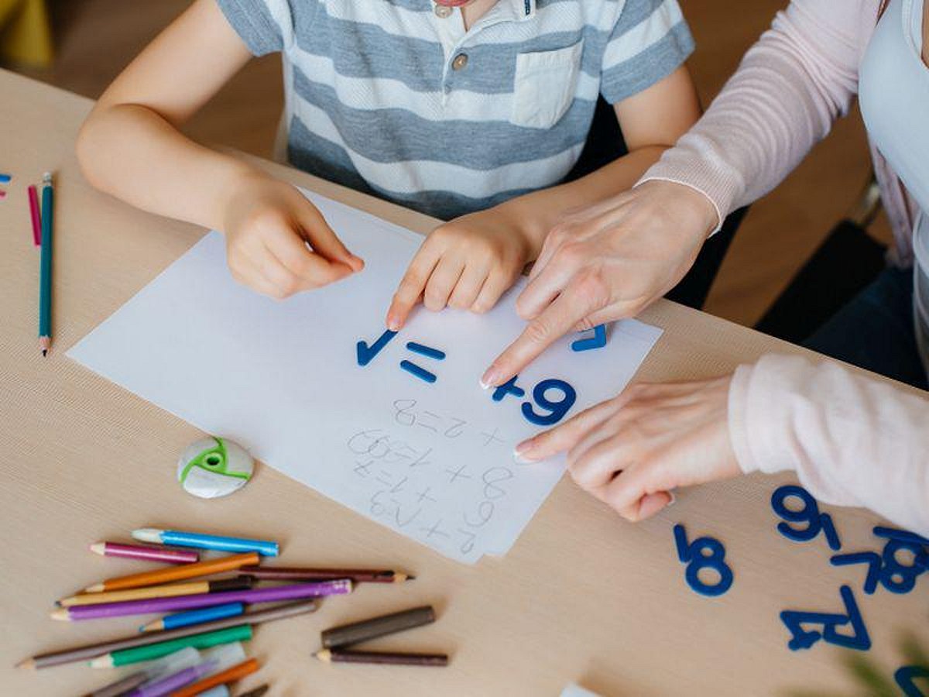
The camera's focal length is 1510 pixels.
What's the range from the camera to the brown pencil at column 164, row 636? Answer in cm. The depth is 83.5 cm.
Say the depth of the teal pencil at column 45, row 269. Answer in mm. 1037 mm from the camera.
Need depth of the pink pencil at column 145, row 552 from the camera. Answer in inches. Its depth is about 34.3 in.
